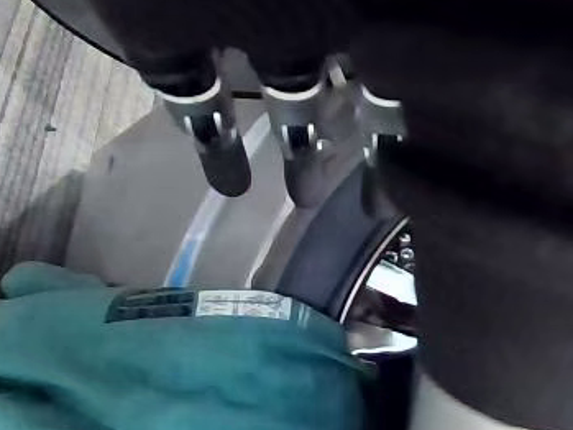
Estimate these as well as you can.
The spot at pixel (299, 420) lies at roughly ten inches from the camera.
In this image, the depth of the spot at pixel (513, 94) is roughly two inches.
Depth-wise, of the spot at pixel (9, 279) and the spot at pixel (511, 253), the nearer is the spot at pixel (511, 253).
